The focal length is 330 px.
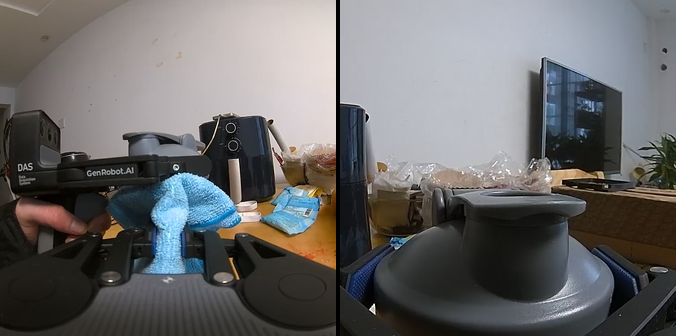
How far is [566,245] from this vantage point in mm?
98

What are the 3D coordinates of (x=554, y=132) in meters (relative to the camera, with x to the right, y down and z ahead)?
(0.237, -0.182, 1.683)

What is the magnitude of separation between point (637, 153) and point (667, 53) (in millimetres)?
1203

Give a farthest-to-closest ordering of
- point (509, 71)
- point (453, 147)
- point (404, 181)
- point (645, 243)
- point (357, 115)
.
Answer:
point (509, 71) > point (453, 147) > point (404, 181) > point (357, 115) > point (645, 243)

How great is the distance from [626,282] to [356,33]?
3.572 ft

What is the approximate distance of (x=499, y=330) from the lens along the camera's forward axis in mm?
83

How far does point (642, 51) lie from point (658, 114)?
660 millimetres

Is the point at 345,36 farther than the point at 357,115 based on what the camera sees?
Yes

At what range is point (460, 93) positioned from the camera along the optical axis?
1290 millimetres

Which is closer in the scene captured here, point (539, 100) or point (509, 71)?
point (509, 71)

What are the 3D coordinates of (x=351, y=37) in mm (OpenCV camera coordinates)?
(-491, -419, 923)

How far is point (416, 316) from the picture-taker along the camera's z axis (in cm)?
8.7

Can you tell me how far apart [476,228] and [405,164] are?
0.729 m

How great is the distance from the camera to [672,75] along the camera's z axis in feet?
9.787

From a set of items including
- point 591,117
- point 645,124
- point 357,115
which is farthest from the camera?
point 645,124

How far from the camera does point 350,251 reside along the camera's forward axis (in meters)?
0.529

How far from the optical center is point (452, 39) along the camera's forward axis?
48.77 inches

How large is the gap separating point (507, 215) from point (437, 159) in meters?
1.180

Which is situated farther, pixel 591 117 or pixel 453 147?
pixel 591 117

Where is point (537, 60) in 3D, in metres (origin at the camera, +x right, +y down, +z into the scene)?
(0.154, -0.548, 1.651)

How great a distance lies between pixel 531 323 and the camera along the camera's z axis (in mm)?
85

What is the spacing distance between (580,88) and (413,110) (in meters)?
1.054

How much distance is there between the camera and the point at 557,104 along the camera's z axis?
5.515 feet
